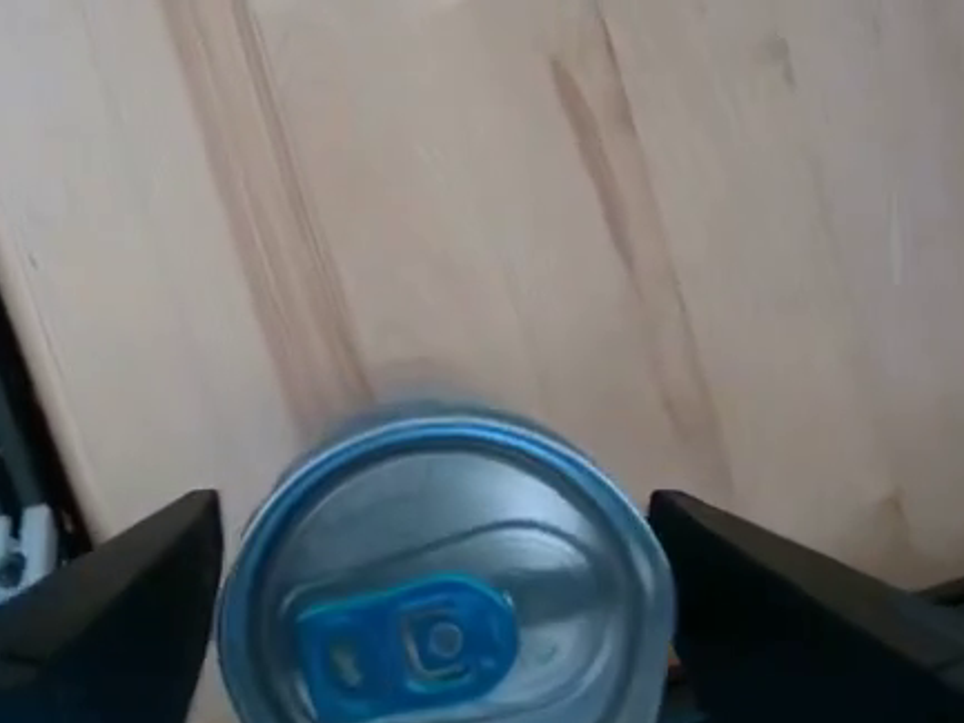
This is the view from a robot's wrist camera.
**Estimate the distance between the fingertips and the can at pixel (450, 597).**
~3.1 centimetres

